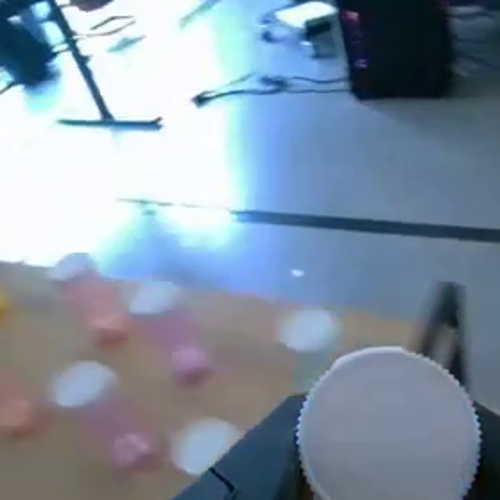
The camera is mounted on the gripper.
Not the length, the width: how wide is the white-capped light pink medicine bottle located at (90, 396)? Something like 24 mm.
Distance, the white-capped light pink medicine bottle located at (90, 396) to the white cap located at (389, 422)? approx 220 mm
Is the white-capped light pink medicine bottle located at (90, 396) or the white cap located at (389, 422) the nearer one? The nearer one is the white cap.
